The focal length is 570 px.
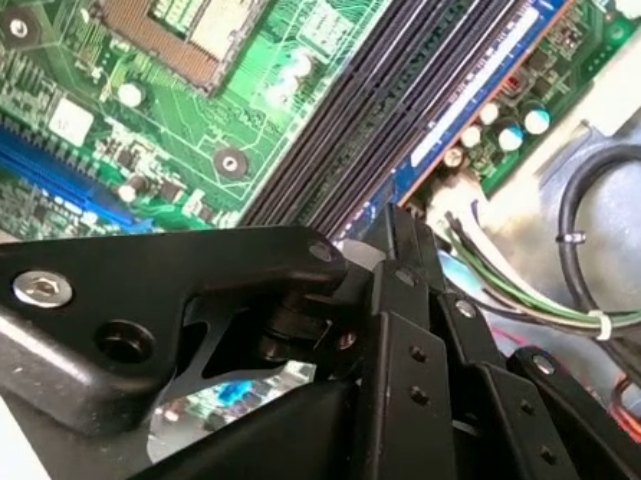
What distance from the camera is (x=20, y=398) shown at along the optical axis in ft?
0.224

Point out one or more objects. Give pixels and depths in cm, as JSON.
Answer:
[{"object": "ram", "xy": [476, 89], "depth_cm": 15.7}]

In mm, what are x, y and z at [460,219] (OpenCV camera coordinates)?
(45, -7, 178)

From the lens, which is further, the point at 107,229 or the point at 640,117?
the point at 107,229

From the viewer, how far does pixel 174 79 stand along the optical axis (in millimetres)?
193

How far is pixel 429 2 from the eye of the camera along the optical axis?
168 millimetres

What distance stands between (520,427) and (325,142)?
0.422ft

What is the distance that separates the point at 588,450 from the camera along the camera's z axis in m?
0.096

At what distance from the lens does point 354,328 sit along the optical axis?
0.110m

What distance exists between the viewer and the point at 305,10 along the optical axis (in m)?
0.178

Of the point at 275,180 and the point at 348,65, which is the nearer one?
the point at 348,65

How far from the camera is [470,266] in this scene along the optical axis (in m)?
0.173

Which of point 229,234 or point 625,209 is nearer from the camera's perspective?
point 229,234

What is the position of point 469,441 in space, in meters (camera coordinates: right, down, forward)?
(0.023, 0.032, 0.087)

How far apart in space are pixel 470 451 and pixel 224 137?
0.145 meters

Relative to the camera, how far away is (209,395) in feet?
0.854

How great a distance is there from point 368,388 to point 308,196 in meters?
0.128

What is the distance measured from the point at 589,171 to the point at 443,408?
0.151 metres
